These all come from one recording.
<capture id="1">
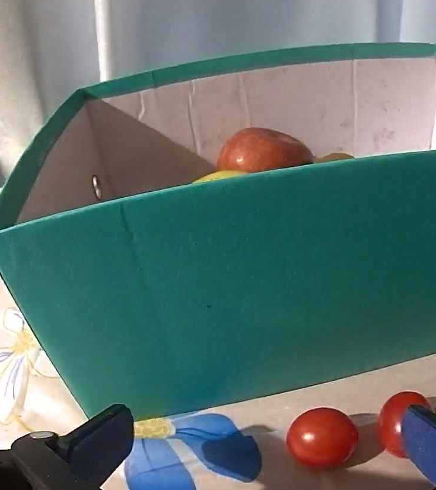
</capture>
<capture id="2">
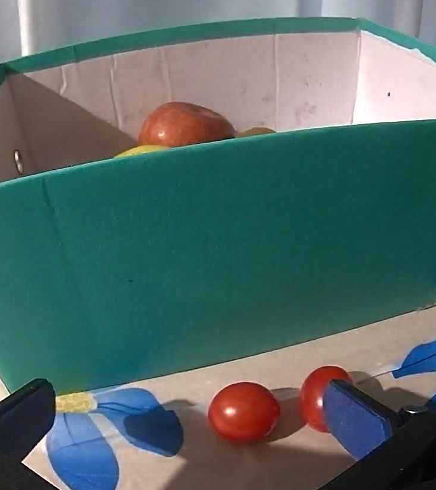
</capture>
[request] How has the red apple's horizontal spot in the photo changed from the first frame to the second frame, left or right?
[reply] Left.
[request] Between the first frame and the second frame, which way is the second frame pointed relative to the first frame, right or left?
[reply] Right.
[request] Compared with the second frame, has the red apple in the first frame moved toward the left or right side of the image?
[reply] Right.
